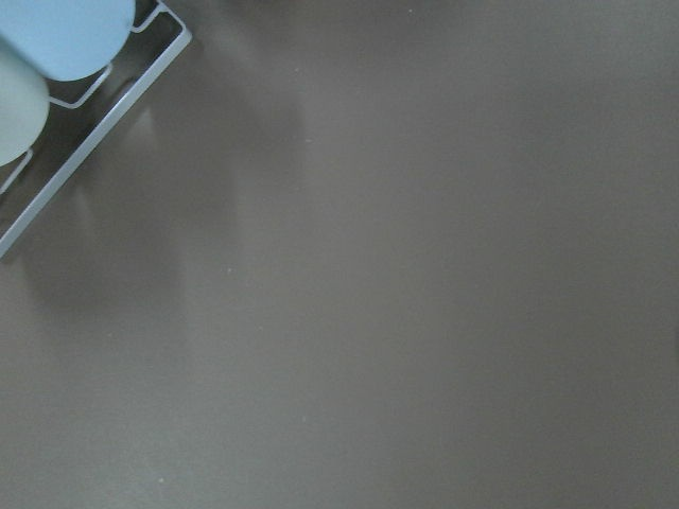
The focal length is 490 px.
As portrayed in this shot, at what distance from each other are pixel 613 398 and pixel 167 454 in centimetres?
33.2

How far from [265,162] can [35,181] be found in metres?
0.177

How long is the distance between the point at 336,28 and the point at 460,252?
0.616ft

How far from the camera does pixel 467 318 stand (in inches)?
14.14

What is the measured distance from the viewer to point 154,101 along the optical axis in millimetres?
370

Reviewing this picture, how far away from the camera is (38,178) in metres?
0.373

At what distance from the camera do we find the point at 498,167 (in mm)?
356

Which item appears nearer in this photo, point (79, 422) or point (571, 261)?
point (571, 261)

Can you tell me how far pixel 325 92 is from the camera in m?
0.362

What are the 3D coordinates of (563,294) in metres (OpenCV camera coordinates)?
(0.161, 0.027, 0.355)

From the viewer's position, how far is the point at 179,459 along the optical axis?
0.373m

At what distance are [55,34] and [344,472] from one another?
33.5 centimetres

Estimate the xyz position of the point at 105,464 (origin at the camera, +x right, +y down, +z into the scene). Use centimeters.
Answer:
(-17.9, 15.9, 37.6)

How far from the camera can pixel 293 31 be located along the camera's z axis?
0.363 metres

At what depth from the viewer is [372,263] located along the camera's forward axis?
14.26 inches

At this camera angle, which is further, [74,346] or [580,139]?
[74,346]

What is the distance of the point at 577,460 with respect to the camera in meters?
0.356

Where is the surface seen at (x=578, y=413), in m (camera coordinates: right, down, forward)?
(0.172, 0.112, 0.356)

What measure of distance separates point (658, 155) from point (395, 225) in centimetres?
19.2

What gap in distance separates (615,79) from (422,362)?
0.245 meters

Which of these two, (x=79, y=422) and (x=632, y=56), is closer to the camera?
(x=632, y=56)
